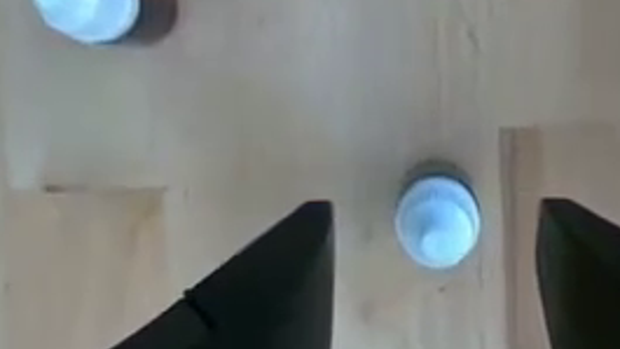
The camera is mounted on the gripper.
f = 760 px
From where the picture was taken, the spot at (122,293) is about 21.1cm away.
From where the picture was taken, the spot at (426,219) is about 15.1cm away.
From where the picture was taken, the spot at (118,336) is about 21.3cm away.
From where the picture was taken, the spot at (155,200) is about 20.6cm away.
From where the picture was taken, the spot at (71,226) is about 21.2cm away.
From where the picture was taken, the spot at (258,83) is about 19.7cm away.
